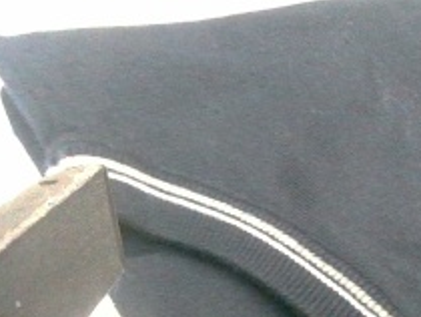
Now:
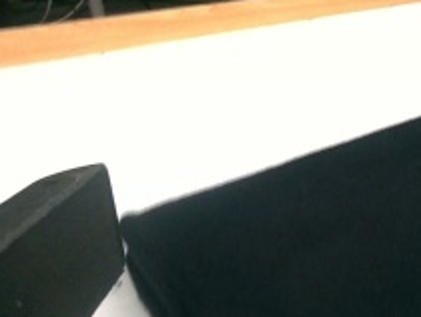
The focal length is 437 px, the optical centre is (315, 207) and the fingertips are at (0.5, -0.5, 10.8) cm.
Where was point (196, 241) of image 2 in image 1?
[76, 69]
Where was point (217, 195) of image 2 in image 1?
[107, 34]
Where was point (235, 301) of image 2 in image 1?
[114, 125]
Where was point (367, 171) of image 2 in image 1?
[288, 35]
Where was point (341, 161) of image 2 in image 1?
[259, 23]
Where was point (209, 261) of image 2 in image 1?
[88, 88]
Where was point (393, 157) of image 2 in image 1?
[318, 25]
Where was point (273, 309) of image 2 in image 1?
[160, 138]
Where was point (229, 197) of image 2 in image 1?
[122, 38]
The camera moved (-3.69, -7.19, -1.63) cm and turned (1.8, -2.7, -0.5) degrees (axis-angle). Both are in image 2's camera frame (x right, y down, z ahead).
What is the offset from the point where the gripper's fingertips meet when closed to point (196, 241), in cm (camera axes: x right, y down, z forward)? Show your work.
Match in image 1: (76, 69)
Lens distortion: small
With the camera's turn undone = (76, 69) rotated by (-1.8, 2.7, 0.5) degrees = (105, 85)
Parallax in y = 85 − 241 = -156 px
Pixels from centre = 85 − 207 = -122 px
Depth = (focal length × move down − pixels from centre × move ahead) ÷ parallax = (437 × (-7.19) − (-122) × (-1.63)) ÷ (-156) = (-3142.03 − 198.86) ÷ (-156) = -3340.89 ÷ (-156) = 21.4 cm
Right of the camera = (x − centre x) × depth ÷ focal length = (196 − 315) × 21.4 ÷ 437 = -5.8 cm
Down from the camera = (y − centre y) × depth ÷ focal length = (241 − 207) × 21.4 ÷ 437 = 1.7 cm
From the fingertips = (right, down, depth) − fingertips = (-5.8, 1.7, 21.4) − (0.5, -0.5, 10.8) = (-6.3, 2.2, 10.6) cm
Would the fingertips close on that exact spot? no
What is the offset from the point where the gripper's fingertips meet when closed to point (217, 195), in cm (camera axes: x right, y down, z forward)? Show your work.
Match in image 1: (107, 34)
Lens distortion: small
With the camera's turn undone = (107, 34) rotated by (-1.8, 2.7, 0.5) degrees = (135, 51)
Parallax in y = 51 − 195 = -144 px
Pixels from centre = 51 − 207 = -156 px
Depth = (focal length × move down − pixels from centre × move ahead) ÷ parallax = (437 × (-7.19) − (-156) × (-1.63)) ÷ (-144) = (-3142.03 − 254.28) ÷ (-144) = -3396.31 ÷ (-144) = 23.6 cm
Right of the camera = (x − centre x) × depth ÷ focal length = (217 − 315) × 23.6 ÷ 437 = -5.3 cm
Down from the camera = (y − centre y) × depth ÷ focal length = (195 − 207) × 23.6 ÷ 437 = -0.6 cm
From the fingertips = (right, down, depth) − fingertips = (-5.3, -0.6, 23.6) − (0.5, -0.5, 10.8) = (-5.8, -0.1, 12.8) cm
Would the fingertips close on that exact spot? no
